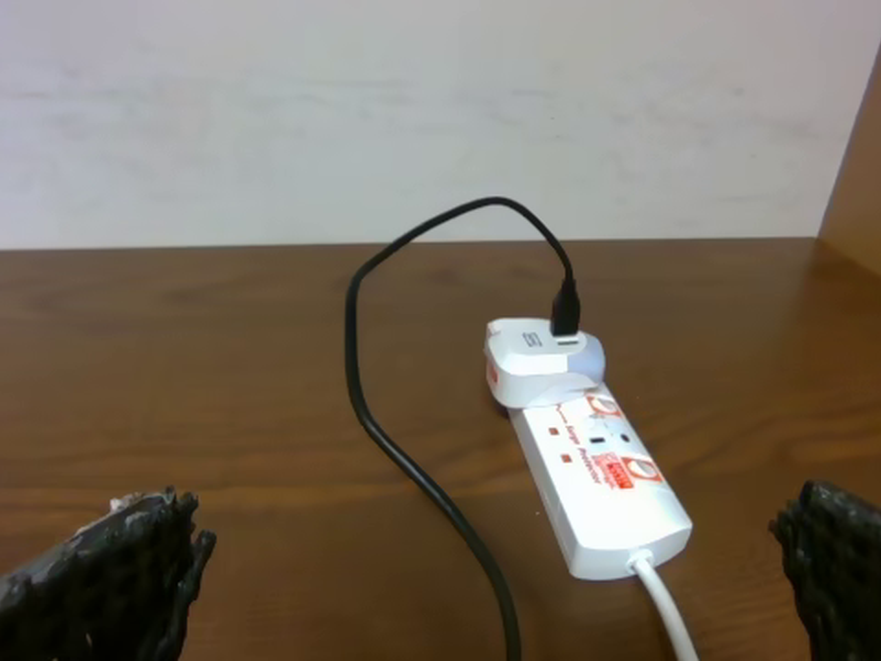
Distance between end-effector fingertips and the white adapter at pixel 535,358 in cm? Leave out the unit.
25.4
Would the gripper have to move left or right to meet the strip at pixel 601,472?
right
What's the approach-axis offset to the strip at pixel 601,472 from the fingertips in cm? Leave out the unit.
18.0
